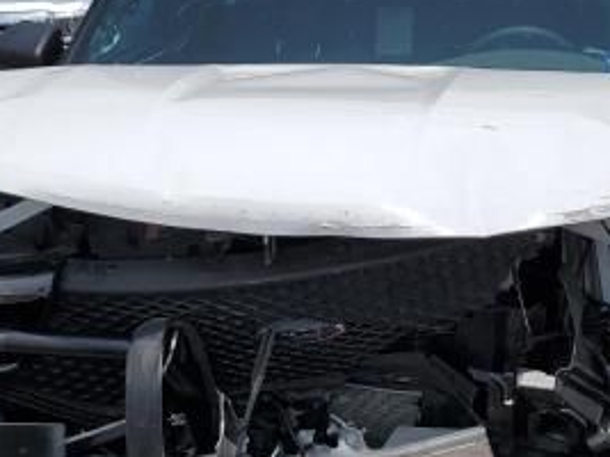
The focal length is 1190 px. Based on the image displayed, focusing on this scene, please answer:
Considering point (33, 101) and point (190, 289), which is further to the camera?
point (33, 101)

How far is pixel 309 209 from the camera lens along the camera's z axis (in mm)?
2327

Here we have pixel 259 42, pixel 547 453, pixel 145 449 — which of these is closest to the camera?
pixel 145 449

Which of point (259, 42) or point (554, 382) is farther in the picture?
point (259, 42)

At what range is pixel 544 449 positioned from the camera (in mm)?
2679

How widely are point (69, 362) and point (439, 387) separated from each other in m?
0.81

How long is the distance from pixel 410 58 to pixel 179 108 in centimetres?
115

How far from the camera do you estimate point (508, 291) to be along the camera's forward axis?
272 cm

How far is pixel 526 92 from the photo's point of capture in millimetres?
2874

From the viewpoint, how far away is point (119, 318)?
254 centimetres

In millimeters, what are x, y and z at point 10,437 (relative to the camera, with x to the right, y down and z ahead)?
(-602, 427, 2404)

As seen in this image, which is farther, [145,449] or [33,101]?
[33,101]

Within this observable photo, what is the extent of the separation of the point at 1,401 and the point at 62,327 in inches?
10.4

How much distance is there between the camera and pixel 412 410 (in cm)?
262

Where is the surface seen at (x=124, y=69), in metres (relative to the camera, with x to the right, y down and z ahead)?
(-0.51, -0.44, 3.40)

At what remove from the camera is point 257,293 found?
2500mm

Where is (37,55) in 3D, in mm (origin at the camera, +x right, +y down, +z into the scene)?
(-920, -588, 4186)

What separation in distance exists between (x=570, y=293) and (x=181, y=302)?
2.99 feet

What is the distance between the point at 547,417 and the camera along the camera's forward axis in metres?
2.64

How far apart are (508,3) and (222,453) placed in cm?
206

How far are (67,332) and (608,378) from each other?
121cm

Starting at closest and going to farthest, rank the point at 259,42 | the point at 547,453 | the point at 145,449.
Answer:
the point at 145,449
the point at 547,453
the point at 259,42

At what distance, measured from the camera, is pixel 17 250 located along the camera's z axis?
8.86ft
